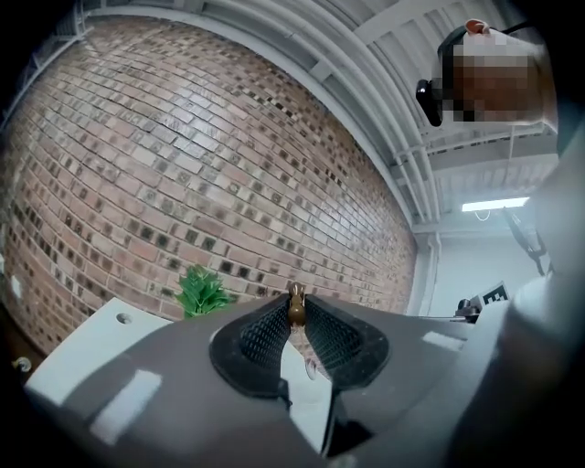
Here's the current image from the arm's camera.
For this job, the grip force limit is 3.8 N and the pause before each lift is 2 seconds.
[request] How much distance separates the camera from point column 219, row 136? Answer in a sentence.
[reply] Relative to the camera, point column 219, row 136 sits at a depth of 48.4 cm.
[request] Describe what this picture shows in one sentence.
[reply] A fisheye view shows a gripper with black fingers and a small brown object at their tips, with a white table, a brick wall, a white ceiling with pipes and a person at the upper right.
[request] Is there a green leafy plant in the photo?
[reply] Yes, green leaves can be seen in front of the wall.
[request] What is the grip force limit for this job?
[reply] 3.8 N
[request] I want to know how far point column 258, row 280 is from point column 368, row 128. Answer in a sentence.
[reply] Point column 258, row 280 and point column 368, row 128 sit about 176.6 cm from each other.
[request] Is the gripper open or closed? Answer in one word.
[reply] Closed
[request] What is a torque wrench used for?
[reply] It is used to tighten a bolt or nut to a set torque.
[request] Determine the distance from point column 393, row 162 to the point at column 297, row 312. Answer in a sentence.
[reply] Taking depth into account, point column 393, row 162 and the point at column 297, row 312 are 220.1 cm apart.
